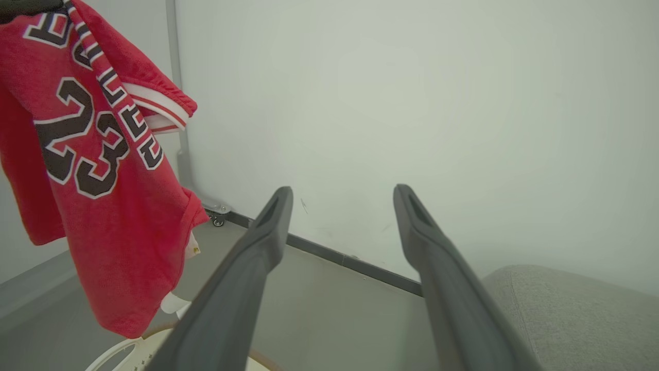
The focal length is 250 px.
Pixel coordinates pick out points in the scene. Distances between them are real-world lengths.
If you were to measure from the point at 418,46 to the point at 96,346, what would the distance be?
1007 millimetres

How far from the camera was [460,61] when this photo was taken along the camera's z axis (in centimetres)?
52.8

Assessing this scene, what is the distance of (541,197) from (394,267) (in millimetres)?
436

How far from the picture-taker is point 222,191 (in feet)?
3.230

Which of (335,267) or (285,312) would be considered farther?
(335,267)

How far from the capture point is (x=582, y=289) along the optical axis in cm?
38.6

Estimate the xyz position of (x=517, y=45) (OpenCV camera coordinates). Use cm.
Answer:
(36.0, -31.0, 47.8)

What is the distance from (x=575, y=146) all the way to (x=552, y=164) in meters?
0.053

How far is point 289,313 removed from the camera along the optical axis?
0.717m

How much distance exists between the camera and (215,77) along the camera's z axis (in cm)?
78.8

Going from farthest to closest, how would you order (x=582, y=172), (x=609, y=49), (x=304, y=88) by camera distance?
(x=304, y=88) → (x=582, y=172) → (x=609, y=49)

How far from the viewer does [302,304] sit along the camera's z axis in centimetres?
75.0

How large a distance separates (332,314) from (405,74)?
0.654 meters

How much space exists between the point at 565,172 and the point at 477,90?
26.0 cm

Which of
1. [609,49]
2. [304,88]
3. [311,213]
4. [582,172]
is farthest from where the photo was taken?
[311,213]

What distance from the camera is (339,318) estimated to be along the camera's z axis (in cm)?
72.5

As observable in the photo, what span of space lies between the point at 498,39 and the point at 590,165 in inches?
12.59

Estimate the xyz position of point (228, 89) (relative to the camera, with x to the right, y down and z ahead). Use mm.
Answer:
(-320, -362, 787)

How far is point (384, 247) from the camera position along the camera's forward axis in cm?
80.7

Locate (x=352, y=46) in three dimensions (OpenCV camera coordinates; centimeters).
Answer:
(5.2, -37.8, 59.9)

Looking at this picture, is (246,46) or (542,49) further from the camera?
(246,46)

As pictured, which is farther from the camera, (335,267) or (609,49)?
(335,267)

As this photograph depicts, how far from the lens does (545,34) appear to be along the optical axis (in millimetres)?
452
